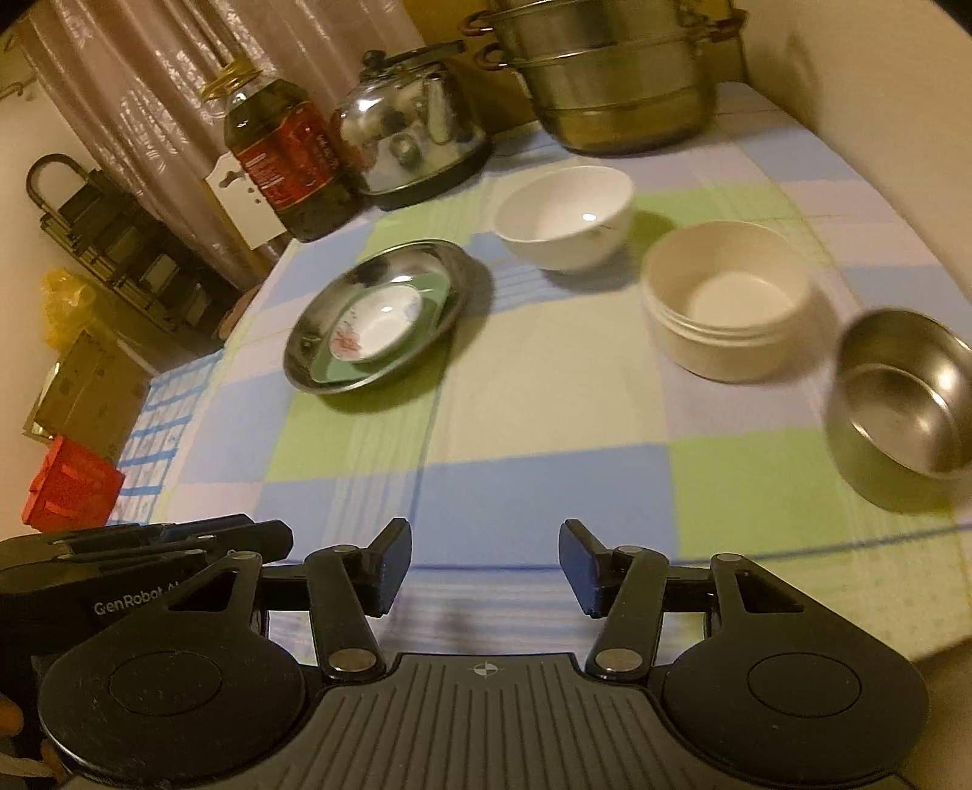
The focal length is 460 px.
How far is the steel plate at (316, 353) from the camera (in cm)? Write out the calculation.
True size ≈ 21.5 cm
Opposite edges: (288, 380), (469, 255)
Apparent size = √((469 - 288)² + (380 - 255)²) = 220 px
Depth = focal length × true size / apparent size = 460 × 21.5 / 220 = 45.0 cm
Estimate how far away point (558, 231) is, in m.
0.40
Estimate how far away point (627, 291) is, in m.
0.34
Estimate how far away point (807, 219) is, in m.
0.31
